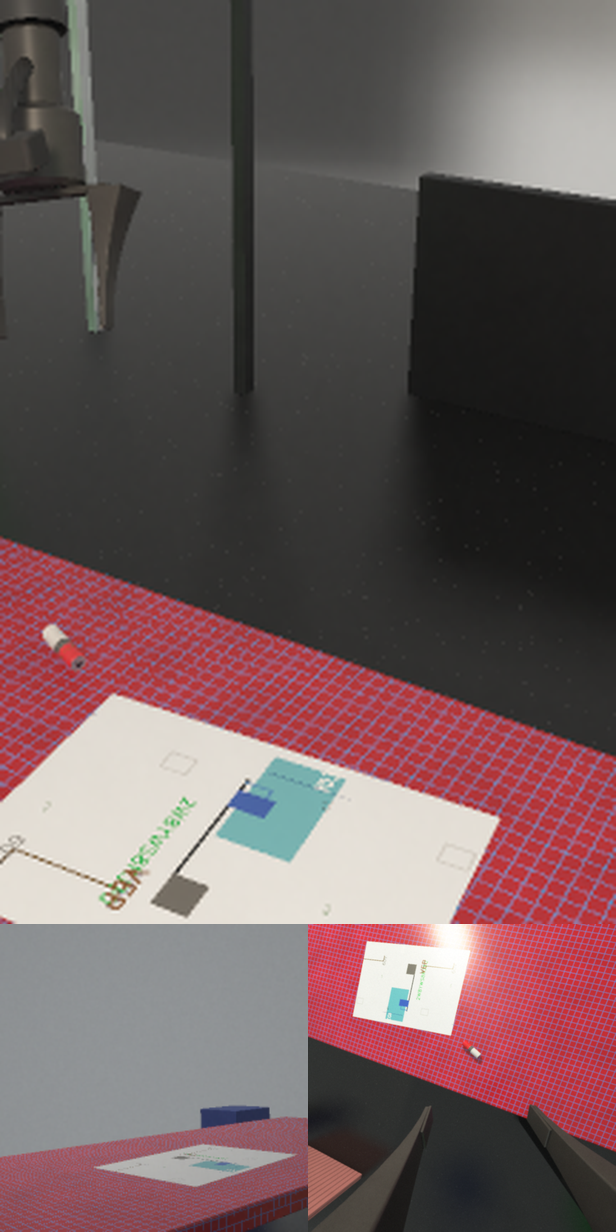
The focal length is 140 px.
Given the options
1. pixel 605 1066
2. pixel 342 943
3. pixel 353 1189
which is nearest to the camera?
pixel 605 1066

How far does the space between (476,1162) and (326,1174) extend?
125.3 cm

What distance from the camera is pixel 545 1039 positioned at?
32.6 centimetres

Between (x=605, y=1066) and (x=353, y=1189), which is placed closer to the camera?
(x=605, y=1066)

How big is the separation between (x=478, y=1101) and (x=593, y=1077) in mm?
853

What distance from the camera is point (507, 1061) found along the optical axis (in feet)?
1.12

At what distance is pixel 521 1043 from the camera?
0.34 meters

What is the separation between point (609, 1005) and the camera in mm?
303

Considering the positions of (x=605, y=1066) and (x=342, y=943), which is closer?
(x=605, y=1066)

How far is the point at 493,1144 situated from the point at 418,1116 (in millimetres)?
648

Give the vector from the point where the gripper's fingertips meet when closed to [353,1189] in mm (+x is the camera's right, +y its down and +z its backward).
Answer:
(-1018, 1002, -1210)

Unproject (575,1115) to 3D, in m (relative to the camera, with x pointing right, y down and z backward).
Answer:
(0.248, 0.083, -0.317)

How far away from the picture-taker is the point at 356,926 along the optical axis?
408 mm

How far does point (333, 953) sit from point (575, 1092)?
2.459 ft

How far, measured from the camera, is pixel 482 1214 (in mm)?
1132

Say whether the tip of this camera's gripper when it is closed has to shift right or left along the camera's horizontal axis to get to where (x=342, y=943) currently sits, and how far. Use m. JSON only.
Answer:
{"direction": "left", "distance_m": 0.361}

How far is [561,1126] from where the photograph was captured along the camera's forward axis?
32.2 centimetres

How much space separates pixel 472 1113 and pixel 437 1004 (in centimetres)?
91.0

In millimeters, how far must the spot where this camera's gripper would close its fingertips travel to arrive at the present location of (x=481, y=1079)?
227

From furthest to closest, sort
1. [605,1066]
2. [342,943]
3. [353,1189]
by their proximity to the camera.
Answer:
[353,1189], [342,943], [605,1066]

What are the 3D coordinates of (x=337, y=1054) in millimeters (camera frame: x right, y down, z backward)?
(-1173, -224, -1354)

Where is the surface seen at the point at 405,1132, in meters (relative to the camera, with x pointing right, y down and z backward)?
(-0.484, 0.470, -1.240)

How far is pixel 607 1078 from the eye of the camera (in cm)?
30.5

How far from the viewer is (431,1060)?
0.37m

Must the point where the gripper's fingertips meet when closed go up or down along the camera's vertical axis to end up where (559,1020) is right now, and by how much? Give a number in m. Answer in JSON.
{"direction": "up", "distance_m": 0.157}

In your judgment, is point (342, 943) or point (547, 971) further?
point (342, 943)

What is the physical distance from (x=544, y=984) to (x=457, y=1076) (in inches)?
11.27
